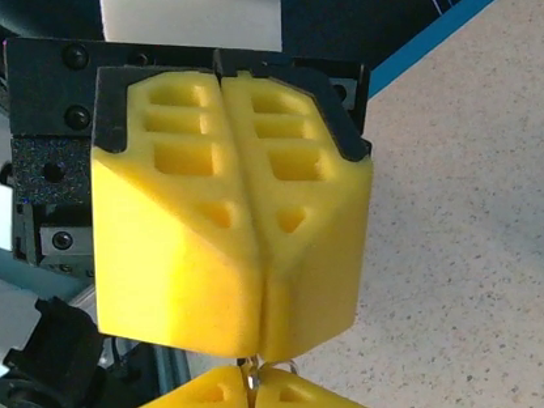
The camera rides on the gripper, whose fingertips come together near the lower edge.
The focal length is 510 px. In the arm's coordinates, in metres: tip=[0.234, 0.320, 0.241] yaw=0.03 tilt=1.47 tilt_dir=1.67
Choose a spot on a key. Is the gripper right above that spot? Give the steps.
Key: at (251, 383)
Where the gripper would land: (252, 396)
Offset right in the image ≈ 0.005 m
Offset up in the image ≈ -0.005 m (as if seen from straight overhead; perspective puts the point's pixel above the landing spot)
Image right, in the arm's axes = (cos(yaw), sin(yaw)) = (cos(0.03), sin(0.03)) = (1.000, 0.030)
Image up, in the arm's axes = (-sin(yaw), cos(yaw)) = (-0.030, 1.000)
Move = offset right × image right + offset up × image up = 0.005 × (1.000, 0.030) + (-0.005) × (-0.030, 1.000) = (0.005, -0.005) m
Target = tip + move = (0.234, 0.320) + (0.005, -0.005) = (0.239, 0.315) m
Distance to move = √(0.005² + (-0.005)²) = 0.007 m
Lined up (within 0.02 m)? 0.007 < 0.02, so yes
